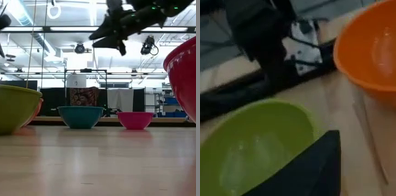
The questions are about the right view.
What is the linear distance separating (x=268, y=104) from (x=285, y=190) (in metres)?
0.379

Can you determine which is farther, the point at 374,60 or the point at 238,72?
the point at 238,72

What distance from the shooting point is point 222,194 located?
0.432m

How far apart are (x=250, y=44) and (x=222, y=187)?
211 mm

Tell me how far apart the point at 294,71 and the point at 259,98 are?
89 mm

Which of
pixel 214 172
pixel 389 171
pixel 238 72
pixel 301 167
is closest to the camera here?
pixel 301 167

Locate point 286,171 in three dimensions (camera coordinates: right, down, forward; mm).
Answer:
(-3, 18, 75)

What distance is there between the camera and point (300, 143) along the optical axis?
434 mm

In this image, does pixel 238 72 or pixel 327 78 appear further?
pixel 238 72

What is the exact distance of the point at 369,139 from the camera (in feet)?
1.391

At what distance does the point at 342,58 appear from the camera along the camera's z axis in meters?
0.439

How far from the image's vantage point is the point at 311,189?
66 millimetres

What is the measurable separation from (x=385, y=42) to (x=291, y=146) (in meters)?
0.238

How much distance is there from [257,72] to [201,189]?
28.6cm

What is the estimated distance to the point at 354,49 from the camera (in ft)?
1.573

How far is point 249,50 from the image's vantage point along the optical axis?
486mm

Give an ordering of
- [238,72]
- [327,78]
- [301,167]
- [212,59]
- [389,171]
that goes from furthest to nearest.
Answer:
[212,59] → [238,72] → [327,78] → [389,171] → [301,167]

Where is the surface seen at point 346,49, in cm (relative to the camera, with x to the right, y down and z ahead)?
(7.9, -7.7, 46.7)

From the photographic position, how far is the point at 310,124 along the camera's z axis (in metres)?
0.397

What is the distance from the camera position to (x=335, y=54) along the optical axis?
0.435m

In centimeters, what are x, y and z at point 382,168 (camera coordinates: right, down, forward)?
(11.3, 9.3, 38.3)

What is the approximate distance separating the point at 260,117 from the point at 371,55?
0.209m

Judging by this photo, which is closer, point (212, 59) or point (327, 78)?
point (327, 78)
